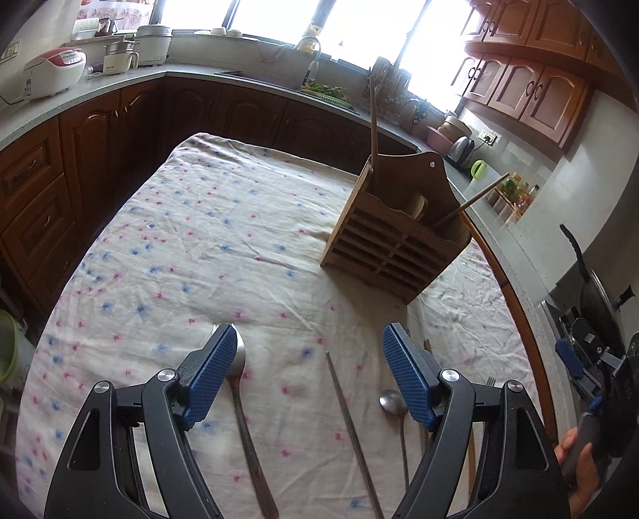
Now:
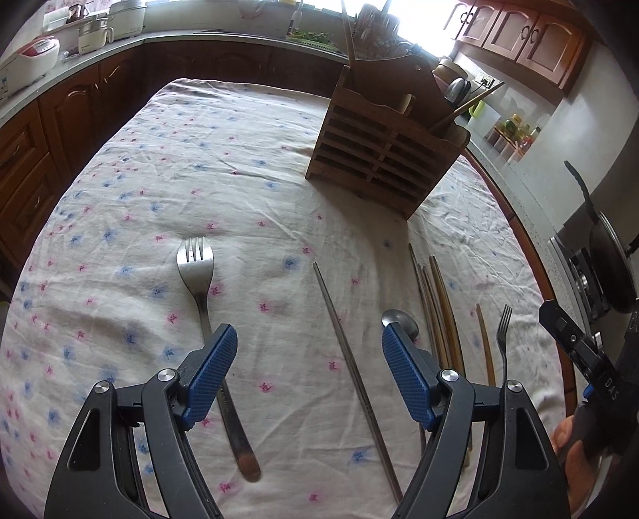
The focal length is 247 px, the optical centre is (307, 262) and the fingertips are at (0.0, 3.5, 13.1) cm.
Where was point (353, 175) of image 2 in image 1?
[363, 267]
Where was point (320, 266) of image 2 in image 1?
[331, 355]
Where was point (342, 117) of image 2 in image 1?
[360, 219]
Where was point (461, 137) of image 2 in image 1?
[464, 237]
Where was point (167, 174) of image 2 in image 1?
[195, 253]
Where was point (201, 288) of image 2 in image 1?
[233, 372]
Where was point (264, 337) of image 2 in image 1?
[285, 415]
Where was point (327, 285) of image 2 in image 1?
[337, 372]
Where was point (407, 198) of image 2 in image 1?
[410, 288]
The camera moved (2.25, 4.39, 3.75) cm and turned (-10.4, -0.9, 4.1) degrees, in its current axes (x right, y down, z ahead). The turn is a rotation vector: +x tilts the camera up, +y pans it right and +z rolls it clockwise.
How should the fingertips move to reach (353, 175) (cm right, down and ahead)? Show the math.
Match in image 1: (363, 267)
Lens distortion: too large to triangulate
Estimated depth ≈ 26.2 cm
Right of the camera ≈ 5.2 cm
Down from the camera ≈ -9.7 cm
Offset = (right, down, depth) - fingertips = (5.2, -9.7, 26.2) - (0.0, 3.5, 13.1) = (5.2, -13.2, 13.1) cm
Between the fingers? no
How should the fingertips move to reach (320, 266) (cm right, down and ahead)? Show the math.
Match in image 1: (331, 355)
Lens distortion: too large to triangulate
Estimated depth ≈ 21.1 cm
Right of the camera = (x - centre x) × depth / focal length = (320 - 307) × 21.1 / 247 = 1.1 cm
Down from the camera = (y - centre y) × depth / focal length = (266 - 262) × 21.1 / 247 = 0.3 cm
Offset = (right, down, depth) - fingertips = (1.1, 0.3, 21.1) - (0.0, 3.5, 13.1) = (1.1, -3.2, 8.0) cm
Between the fingers? no
